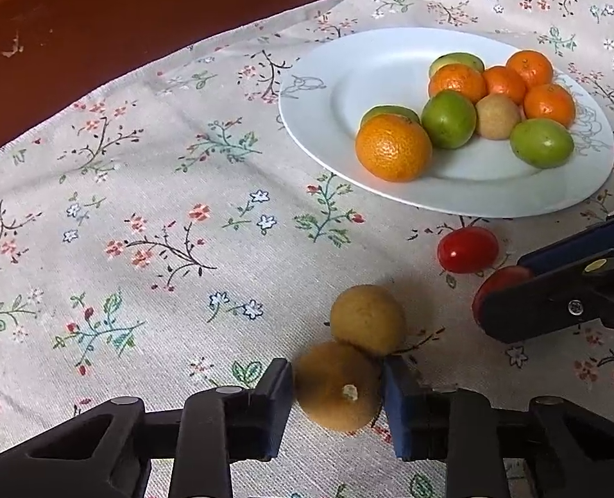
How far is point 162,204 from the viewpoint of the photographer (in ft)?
0.775

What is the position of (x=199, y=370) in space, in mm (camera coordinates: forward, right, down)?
(175, -41, 46)

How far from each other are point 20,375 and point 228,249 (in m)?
0.110

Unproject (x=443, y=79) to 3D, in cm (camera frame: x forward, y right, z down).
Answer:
(25.1, 7.6, -9.6)

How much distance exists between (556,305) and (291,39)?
30.5 cm

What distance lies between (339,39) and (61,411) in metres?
0.289

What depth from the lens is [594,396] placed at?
0.152 metres

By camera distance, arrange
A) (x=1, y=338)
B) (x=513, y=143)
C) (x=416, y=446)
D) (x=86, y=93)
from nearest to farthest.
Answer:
(x=416, y=446) < (x=1, y=338) < (x=513, y=143) < (x=86, y=93)

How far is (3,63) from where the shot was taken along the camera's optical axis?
243mm

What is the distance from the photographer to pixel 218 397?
0.104 metres

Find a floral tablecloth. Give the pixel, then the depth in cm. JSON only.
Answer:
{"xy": [83, 260], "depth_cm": 21.5}

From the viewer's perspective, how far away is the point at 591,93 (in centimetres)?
29.8

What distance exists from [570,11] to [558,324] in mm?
335

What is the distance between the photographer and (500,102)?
238mm

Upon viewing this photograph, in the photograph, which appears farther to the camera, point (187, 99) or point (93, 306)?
point (187, 99)

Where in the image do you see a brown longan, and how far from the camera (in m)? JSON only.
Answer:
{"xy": [336, 391], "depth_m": 0.141}

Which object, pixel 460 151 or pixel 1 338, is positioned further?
pixel 460 151

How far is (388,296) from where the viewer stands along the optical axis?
0.164 metres

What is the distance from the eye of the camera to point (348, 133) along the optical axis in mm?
255
